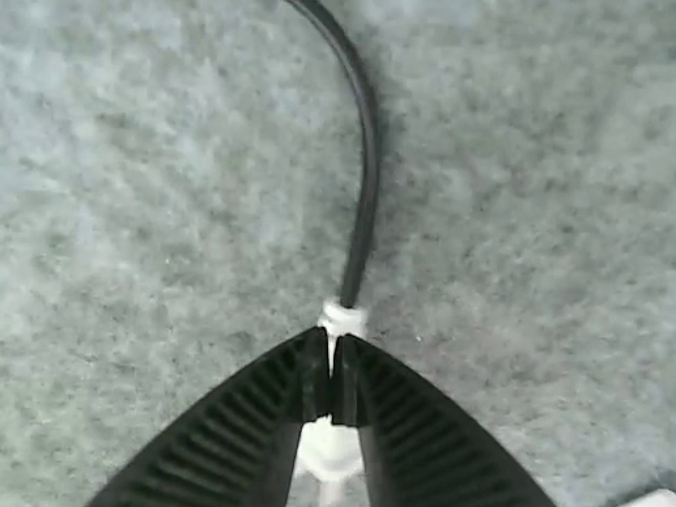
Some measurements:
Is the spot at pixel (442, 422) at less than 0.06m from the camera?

Nope.

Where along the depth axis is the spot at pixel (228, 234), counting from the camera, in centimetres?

13.0cm.

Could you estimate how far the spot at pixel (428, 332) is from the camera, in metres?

0.137m.

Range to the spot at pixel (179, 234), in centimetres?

13.2cm.

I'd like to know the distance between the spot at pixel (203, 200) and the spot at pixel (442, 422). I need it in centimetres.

6.7cm.

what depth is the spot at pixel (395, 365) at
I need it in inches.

4.5in.

